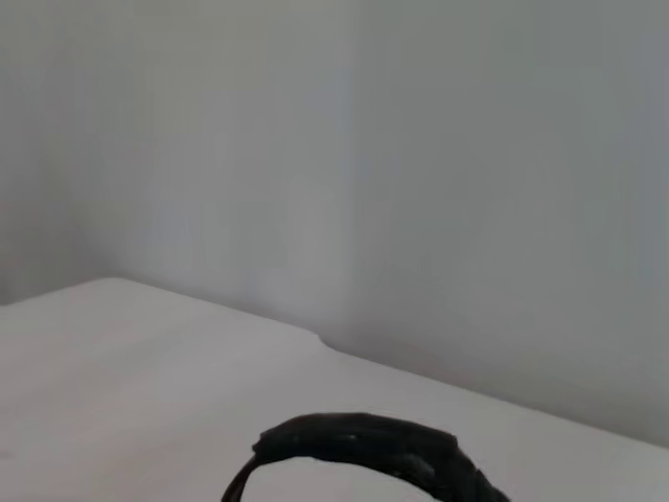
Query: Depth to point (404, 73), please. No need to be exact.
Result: 55 cm.
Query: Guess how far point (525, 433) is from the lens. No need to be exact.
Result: 48 cm.
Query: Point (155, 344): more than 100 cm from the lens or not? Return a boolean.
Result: False
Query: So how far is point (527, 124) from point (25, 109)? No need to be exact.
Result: 82 cm.
